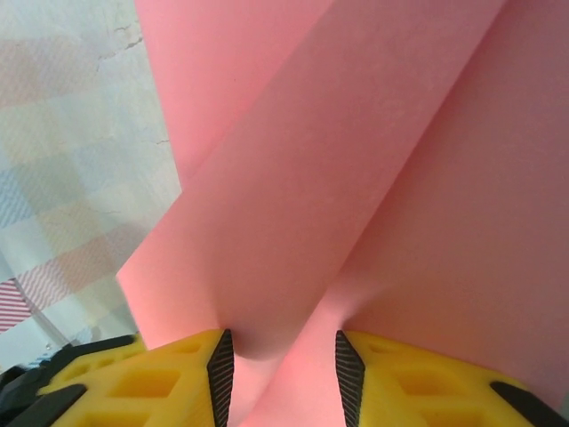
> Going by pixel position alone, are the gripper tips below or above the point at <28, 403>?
above
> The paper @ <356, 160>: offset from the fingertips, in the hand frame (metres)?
0.012 to the right, 0.053 up and 0.007 back
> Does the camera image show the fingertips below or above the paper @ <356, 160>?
below
